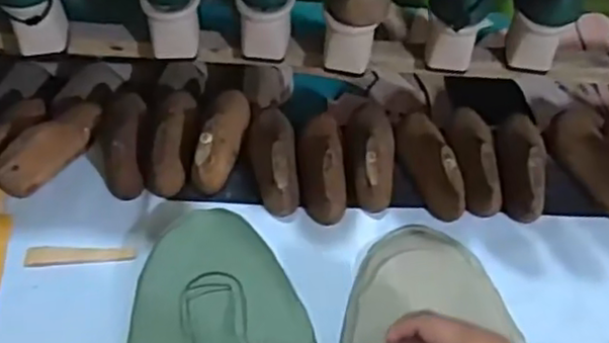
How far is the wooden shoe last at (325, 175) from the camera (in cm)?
74.1
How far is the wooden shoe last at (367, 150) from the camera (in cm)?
74.4
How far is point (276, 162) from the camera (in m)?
0.717
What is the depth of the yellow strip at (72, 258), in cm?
70.8
